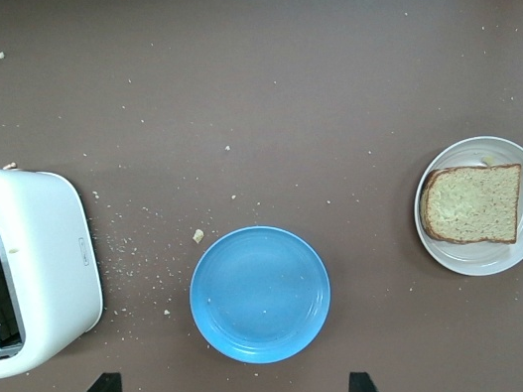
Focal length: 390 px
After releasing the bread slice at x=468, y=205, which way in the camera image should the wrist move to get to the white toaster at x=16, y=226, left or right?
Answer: Left.
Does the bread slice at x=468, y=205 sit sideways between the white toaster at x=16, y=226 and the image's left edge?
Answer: No.
